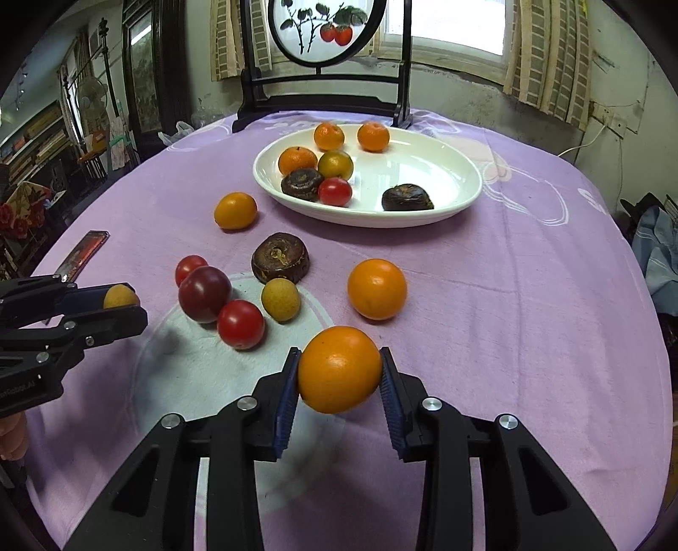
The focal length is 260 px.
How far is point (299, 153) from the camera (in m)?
0.255
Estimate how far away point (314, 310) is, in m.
0.176
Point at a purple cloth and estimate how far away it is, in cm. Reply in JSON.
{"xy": [530, 297], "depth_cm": 17.7}
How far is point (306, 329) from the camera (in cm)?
16.8
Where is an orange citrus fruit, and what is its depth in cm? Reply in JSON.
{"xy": [339, 369], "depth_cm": 9.8}
